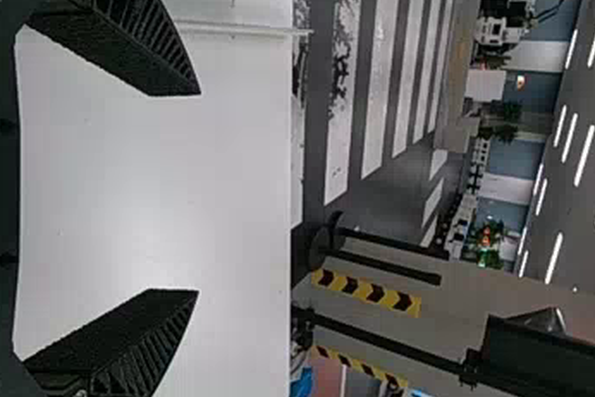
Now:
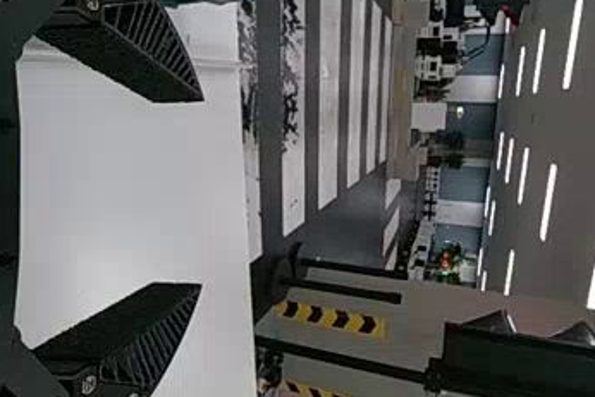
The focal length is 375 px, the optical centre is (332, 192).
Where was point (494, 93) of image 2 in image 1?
[561, 62]
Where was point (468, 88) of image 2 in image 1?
[532, 55]
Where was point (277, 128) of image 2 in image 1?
[325, 92]
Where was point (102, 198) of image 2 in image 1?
[124, 195]
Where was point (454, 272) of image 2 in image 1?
[494, 249]
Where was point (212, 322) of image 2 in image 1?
[247, 320]
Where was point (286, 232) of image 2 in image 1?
[327, 201]
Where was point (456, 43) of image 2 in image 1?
[525, 4]
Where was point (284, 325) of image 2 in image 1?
[319, 293]
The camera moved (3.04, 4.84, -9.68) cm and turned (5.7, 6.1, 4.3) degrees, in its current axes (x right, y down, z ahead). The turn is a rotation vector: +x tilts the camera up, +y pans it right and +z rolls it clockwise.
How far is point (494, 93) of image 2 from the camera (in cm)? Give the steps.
In image 1: (561, 62)
Lens distortion: small
With the camera's turn undone = (561, 62) rotated by (-5.7, -6.1, -4.3) degrees = (496, 94)
Parallax in x = 496 - 494 = 2 px, too small to triangulate
Estimated depth ≈ 1315.1 cm
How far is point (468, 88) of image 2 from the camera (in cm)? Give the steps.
In image 1: (532, 55)
Lens distortion: small
With the camera's turn undone = (532, 55) rotated by (-5.7, -6.1, -4.3) degrees = (470, 89)
Parallax in x = 470 - 468 = 2 px, too small to triangulate
Estimated depth ≈ 1342.1 cm
